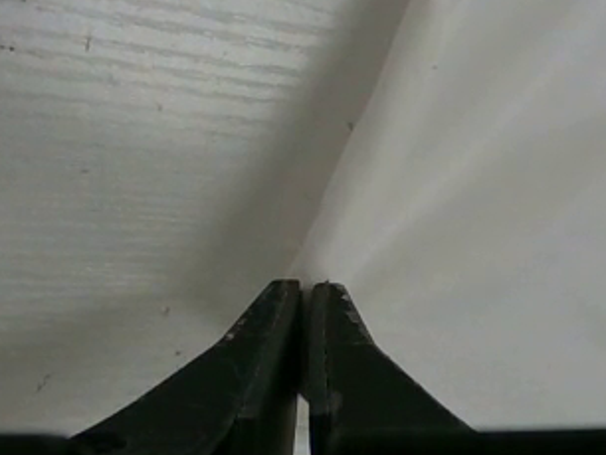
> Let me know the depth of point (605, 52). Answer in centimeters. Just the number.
23.2
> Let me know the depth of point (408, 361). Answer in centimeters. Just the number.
20.6
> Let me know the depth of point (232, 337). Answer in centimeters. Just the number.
11.2
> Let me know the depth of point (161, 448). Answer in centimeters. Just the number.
7.2
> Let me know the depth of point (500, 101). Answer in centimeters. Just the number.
21.2
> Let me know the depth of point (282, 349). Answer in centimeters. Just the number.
11.6
